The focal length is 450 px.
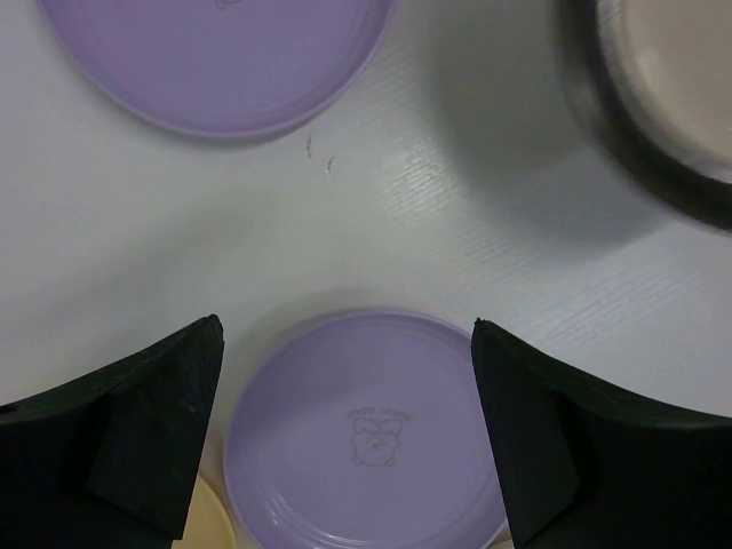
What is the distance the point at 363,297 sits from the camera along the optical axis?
11.62 inches

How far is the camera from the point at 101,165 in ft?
0.89

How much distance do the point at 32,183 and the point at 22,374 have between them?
0.12 meters

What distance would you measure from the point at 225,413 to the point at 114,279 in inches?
4.42

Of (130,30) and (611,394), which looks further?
(130,30)

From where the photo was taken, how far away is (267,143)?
0.28 meters

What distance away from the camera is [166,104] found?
10.49 inches

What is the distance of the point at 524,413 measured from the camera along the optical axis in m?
0.10

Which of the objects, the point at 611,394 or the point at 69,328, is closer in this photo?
the point at 611,394

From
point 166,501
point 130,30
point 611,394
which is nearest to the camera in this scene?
point 611,394

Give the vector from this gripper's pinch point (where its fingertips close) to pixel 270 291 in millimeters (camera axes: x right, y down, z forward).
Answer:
(-58, -8, 141)

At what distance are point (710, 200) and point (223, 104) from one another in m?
0.26

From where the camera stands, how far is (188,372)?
11.8cm

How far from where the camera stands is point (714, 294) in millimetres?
313

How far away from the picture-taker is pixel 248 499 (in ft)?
0.97

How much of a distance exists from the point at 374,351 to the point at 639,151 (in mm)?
185

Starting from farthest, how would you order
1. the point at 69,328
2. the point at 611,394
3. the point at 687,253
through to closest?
the point at 687,253, the point at 69,328, the point at 611,394

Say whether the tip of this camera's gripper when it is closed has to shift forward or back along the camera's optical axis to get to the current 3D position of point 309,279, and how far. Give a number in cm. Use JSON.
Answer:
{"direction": "forward", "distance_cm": 14.1}

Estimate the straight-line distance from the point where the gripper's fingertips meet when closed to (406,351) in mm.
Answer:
153

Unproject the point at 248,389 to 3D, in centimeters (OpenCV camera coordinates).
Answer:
(-7.7, 7.3, 28.4)

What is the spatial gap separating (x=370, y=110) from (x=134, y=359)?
0.719 feet

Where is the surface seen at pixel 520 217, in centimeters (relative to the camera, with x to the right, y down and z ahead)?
(9.9, -3.8, 29.5)

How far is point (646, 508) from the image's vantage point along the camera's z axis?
6.1 cm

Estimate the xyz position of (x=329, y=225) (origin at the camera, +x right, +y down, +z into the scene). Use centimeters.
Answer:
(-2.6, -3.1, 28.7)

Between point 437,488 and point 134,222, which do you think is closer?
point 134,222

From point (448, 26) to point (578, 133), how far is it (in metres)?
0.11

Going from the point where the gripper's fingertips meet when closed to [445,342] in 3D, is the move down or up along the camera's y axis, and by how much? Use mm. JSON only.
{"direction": "down", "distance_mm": 26}
